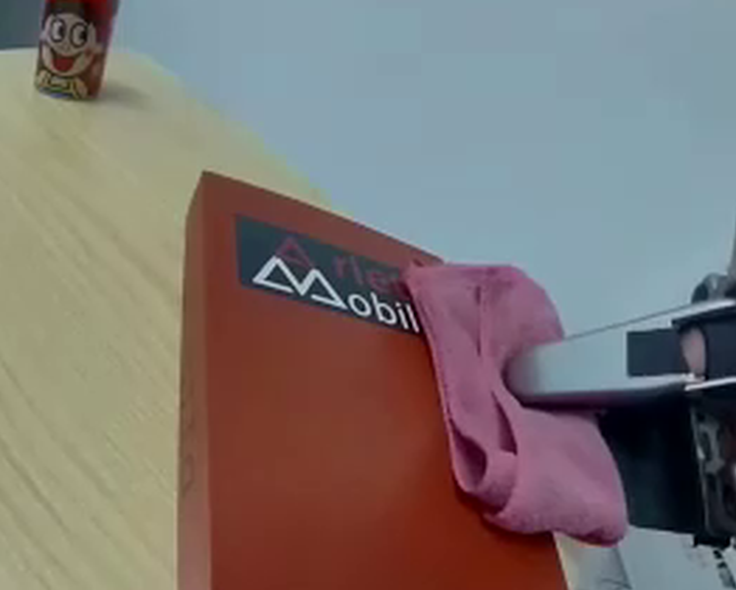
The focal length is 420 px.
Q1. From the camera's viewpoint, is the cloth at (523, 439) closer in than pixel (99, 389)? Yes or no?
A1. no

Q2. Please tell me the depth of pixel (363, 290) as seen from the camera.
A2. 21.9 centimeters

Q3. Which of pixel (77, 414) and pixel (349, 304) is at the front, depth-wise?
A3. pixel (77, 414)

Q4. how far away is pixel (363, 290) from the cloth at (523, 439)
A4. 10.2 centimeters

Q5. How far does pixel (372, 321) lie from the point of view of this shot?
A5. 20.4 centimeters

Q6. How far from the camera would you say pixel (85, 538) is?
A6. 9.3 centimeters

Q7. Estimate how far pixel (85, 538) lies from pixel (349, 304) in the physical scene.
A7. 14.9 centimeters

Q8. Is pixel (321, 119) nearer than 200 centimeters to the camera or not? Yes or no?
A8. yes

